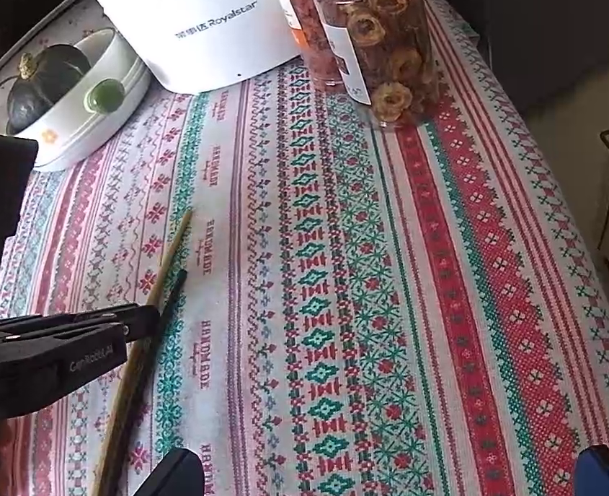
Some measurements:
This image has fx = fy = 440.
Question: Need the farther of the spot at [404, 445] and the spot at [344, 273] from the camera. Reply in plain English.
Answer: Comparing the spot at [404, 445] with the spot at [344, 273], the object at greater depth is the spot at [344, 273].

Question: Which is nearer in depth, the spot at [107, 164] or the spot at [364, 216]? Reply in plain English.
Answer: Between the spot at [107, 164] and the spot at [364, 216], the one more in the foreground is the spot at [364, 216].

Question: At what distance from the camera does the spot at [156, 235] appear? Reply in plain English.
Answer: The range from the camera to the spot at [156, 235] is 11.9 inches.

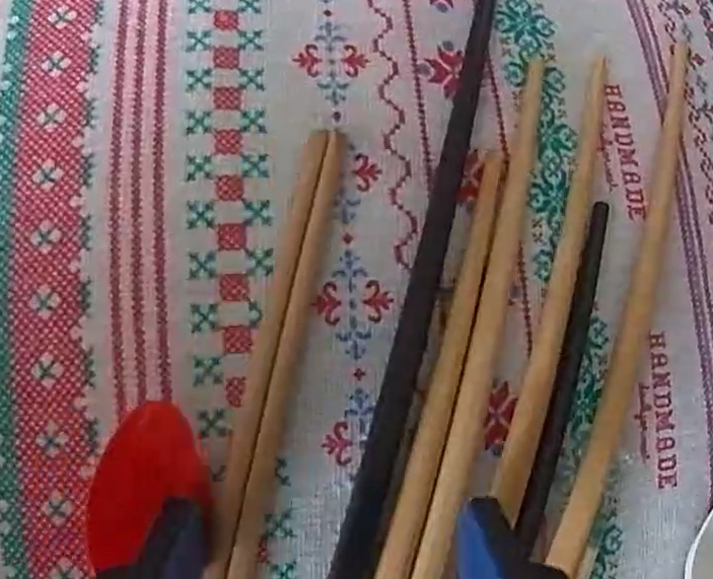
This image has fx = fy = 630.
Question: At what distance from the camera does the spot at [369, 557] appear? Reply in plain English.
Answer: The range from the camera to the spot at [369, 557] is 4.7 inches.

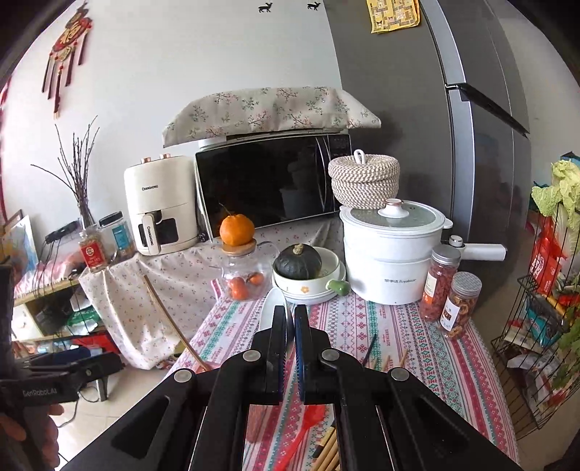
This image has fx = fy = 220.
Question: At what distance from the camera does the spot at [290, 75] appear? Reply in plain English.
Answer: The range from the camera to the spot at [290, 75] is 28.1 inches.

